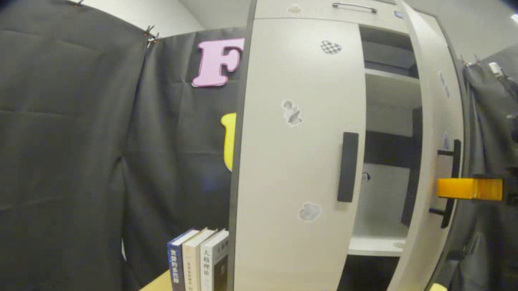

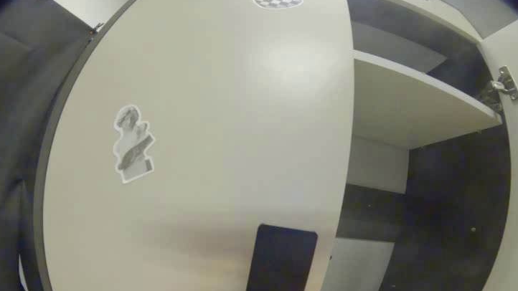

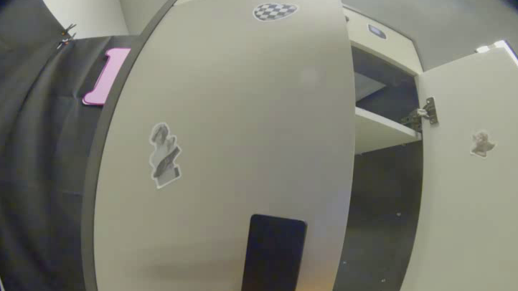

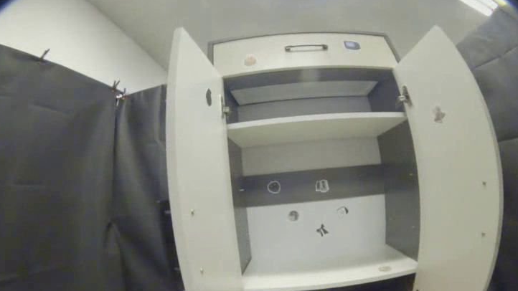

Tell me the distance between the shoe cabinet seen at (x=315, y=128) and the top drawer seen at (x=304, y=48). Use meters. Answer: 0.116m
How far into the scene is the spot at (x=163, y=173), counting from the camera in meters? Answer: 0.451m
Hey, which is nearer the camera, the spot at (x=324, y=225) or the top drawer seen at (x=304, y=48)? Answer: The top drawer seen at (x=304, y=48)
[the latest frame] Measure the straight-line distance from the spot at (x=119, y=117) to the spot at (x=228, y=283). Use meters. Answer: 0.501m
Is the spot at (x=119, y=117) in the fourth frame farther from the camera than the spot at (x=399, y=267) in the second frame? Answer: Yes
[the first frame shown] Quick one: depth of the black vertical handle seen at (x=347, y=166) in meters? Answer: 0.414m
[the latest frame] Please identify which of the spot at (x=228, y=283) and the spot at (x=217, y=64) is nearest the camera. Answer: The spot at (x=228, y=283)
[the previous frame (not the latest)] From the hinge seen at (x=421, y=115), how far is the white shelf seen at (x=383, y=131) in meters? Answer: 0.041m
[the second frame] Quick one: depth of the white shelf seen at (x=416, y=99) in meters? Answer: 0.242m
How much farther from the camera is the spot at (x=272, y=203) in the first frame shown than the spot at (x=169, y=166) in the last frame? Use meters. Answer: 0.340m
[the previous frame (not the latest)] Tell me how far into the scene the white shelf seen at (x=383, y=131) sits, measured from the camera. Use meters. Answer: 0.174m
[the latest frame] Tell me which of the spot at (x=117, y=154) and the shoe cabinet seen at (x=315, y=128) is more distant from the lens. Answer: The spot at (x=117, y=154)
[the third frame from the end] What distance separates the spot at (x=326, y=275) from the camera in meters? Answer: 0.381m
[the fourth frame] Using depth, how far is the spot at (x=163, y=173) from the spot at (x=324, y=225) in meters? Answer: 0.338m
